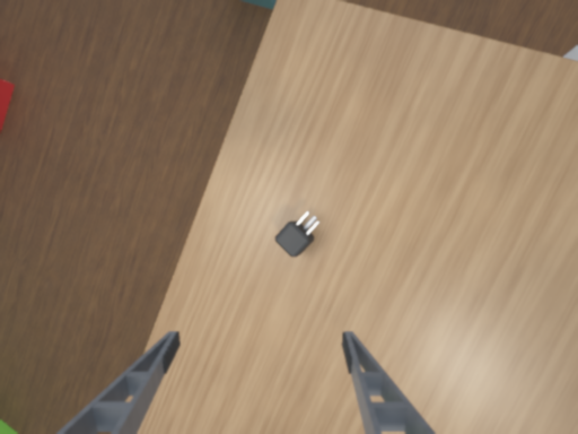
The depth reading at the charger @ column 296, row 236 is 27.7cm.
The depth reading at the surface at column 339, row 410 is 30.2cm.
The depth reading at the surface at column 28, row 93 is 155.5cm.
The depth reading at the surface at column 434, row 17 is 108.1cm.
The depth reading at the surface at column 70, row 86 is 148.8cm.
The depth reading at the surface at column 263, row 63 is 31.8cm.
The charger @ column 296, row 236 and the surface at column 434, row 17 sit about 118.9cm from each other.
